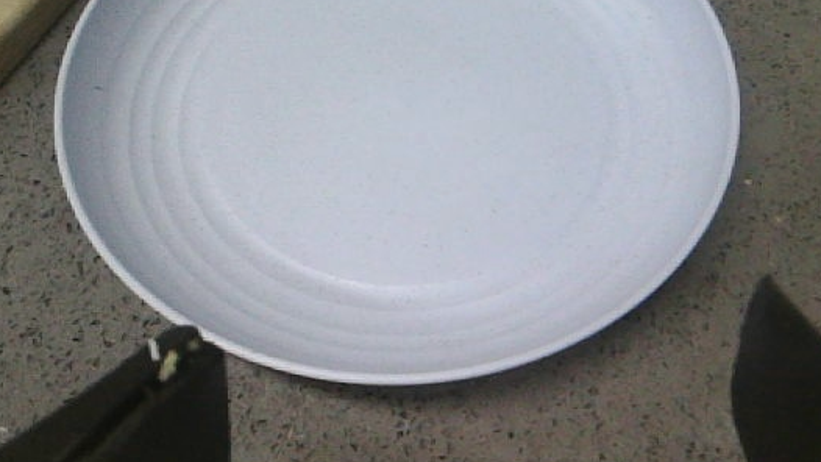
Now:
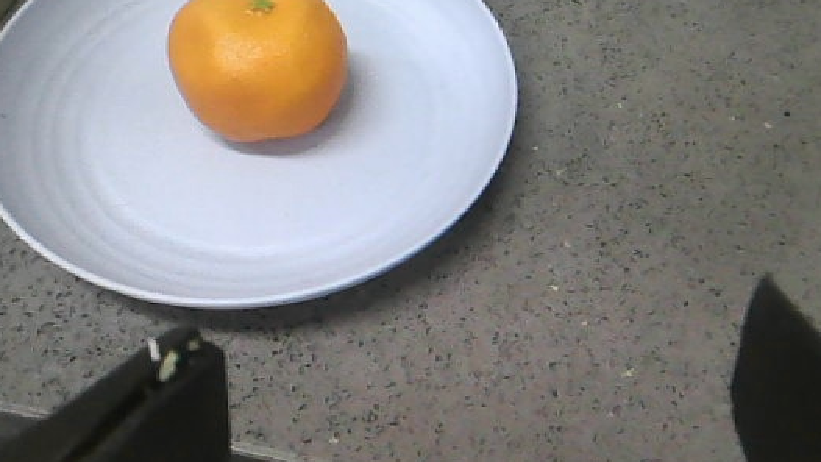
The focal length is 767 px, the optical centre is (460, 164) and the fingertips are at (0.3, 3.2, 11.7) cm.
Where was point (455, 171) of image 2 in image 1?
[643, 209]
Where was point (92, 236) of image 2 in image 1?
[189, 251]
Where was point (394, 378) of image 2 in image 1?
out of view
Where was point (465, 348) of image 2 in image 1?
[649, 461]
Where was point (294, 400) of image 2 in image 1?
out of view
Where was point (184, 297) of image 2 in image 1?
[297, 362]
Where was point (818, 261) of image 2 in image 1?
out of view
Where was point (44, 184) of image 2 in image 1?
[138, 179]
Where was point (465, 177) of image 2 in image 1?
[658, 220]
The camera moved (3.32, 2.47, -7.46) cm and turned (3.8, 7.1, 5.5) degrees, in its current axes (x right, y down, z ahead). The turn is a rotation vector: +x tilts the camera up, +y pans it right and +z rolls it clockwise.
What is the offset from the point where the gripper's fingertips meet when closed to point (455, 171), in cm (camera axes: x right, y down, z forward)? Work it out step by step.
Same point in image 1: (643, 209)
Lens distortion: small
Without the rotation = (643, 209) rotated by (-3.8, -7.1, -5.5) degrees = (552, 246)
Parallax in x = 552 − 455 = 97 px
Pixels from centre = 552 − 460 = 92 px
Depth = (focal length × move right − pixels from centre × move ahead) / parallax = (767 × 3.32 − 92 × (-7.46)) / 97 = (2546.44 − (-686.32)) / 97 = 3232.76 / 97 = 33.3 cm
Right of the camera = (x − centre x) × depth / focal length = (455 − 460) × 33.3 / 767 = -0.2 cm
Down from the camera = (y − centre y) × depth / focal length = (171 − 164) × 33.3 / 767 = 0.3 cm
Offset = (right, down, depth) − fingertips = (-0.2, 0.3, 33.3) − (0.3, 3.2, 11.7) = (-0.5, -2.9, 21.6) cm
Would closing now pinch that exact spot? no
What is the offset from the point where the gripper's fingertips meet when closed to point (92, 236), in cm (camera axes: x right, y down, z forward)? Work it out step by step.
Same point in image 1: (189, 251)
Lens distortion: small
Without the rotation = (189, 251) rotated by (-3.8, -7.1, -5.5) degrees = (86, 341)
Parallax in y = 341 − 236 = 105 px
Pixels from centre = 341 − 164 = 177 px
Depth = (focal length × move down − pixels from centre × move ahead) / parallax = (767 × 2.47 − 177 × (-7.46)) / 105 = (1894.49 − (-1320.42)) / 105 = 3214.91 / 105 = 30.6 cm
Right of the camera ≈ -14.5 cm
Down from the camera ≈ 2.8 cm
Offset = (right, down, depth) − fingertips = (-14.5, 2.8, 30.6) − (0.3, 3.2, 11.7) = (-14.8, -0.4, 18.9) cm
Would closing now pinch that exact spot? no
